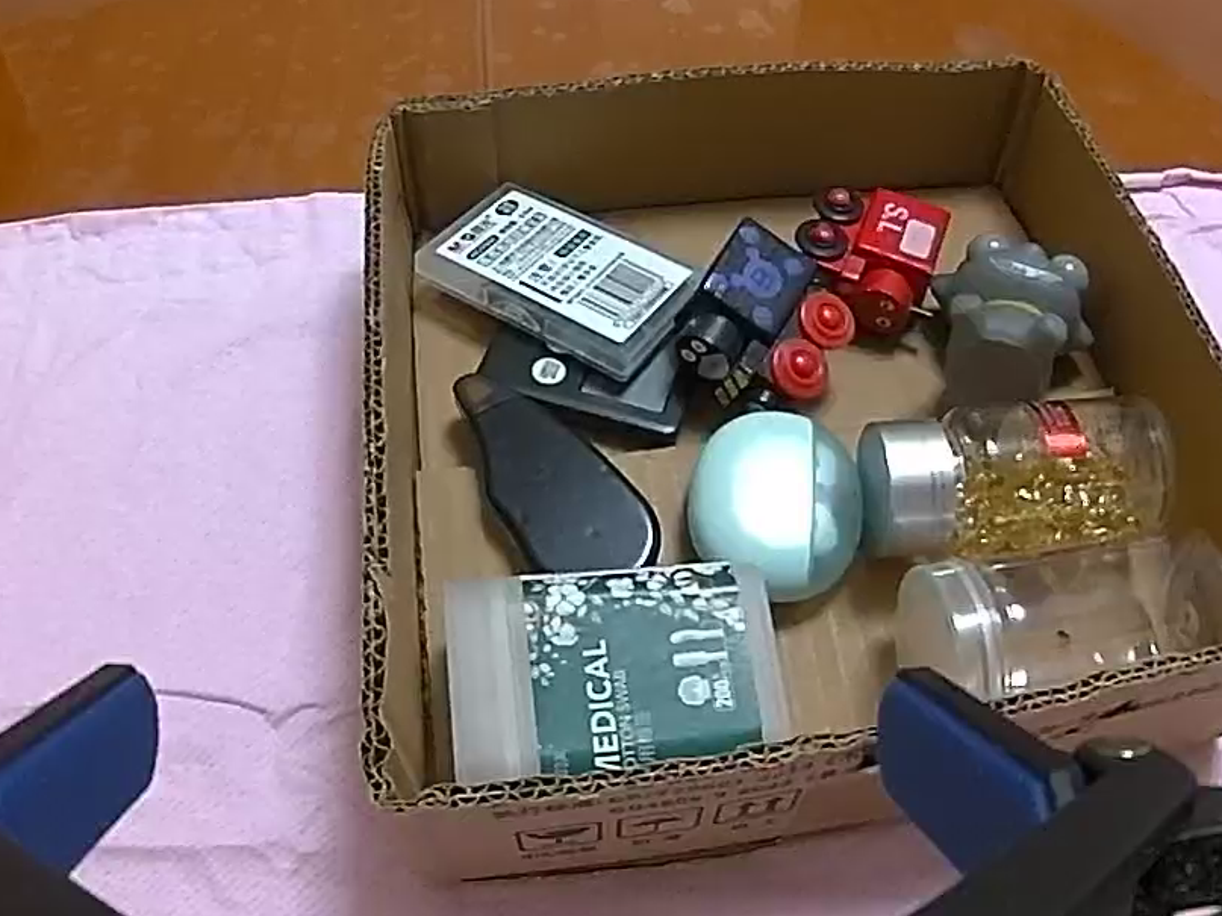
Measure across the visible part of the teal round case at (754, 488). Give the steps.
Actual span ≈ 5.3 cm
Opposite edges: (699, 453), (857, 552)
Span in the image = sqrt((857 - 699)^2 + (552 - 453)^2) = 186 px
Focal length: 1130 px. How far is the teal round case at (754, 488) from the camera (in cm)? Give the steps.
Distance from the camera = focal length * actual span / span in the image = 1130 * 5.3 / 186 = 32.2 cm
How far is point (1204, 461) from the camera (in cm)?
29.7
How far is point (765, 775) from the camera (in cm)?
23.3
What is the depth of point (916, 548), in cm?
29.7
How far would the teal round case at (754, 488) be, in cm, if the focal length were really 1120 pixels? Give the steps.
Distance from the camera = focal length * actual span / span in the image = 1120 * 5.3 / 186 = 31.9 cm
